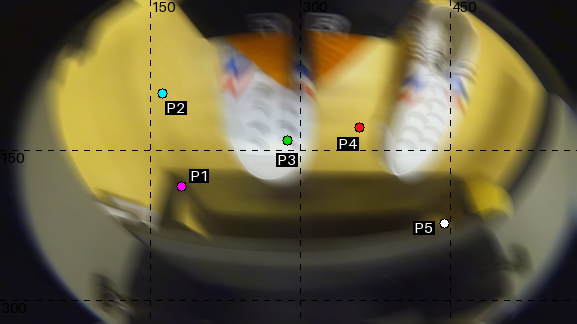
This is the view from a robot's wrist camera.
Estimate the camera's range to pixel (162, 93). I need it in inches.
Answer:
roughly 6.2 in
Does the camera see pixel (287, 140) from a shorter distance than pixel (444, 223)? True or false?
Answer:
true
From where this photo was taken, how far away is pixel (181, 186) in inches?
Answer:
roughly 9.8 in
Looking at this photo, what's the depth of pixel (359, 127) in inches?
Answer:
roughly 7.1 in
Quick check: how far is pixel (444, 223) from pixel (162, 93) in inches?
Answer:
roughly 23.3 in
